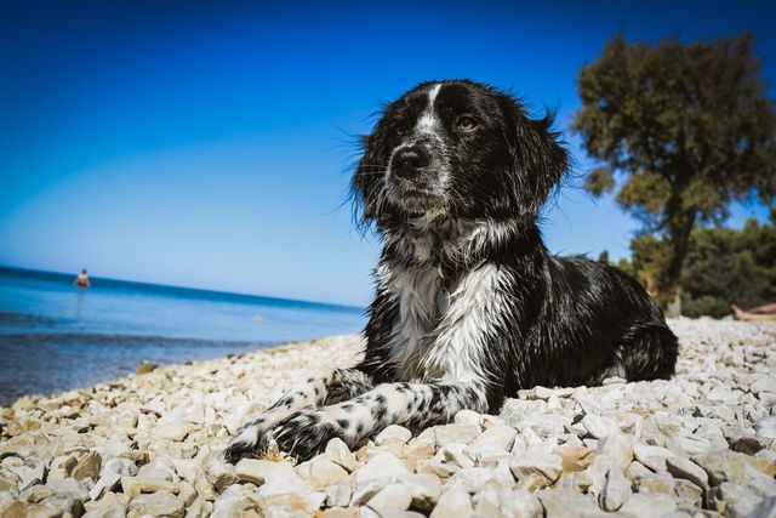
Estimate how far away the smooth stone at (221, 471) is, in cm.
50.8
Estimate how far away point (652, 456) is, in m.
0.485
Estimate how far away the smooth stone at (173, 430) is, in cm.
66.1
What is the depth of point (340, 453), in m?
0.520
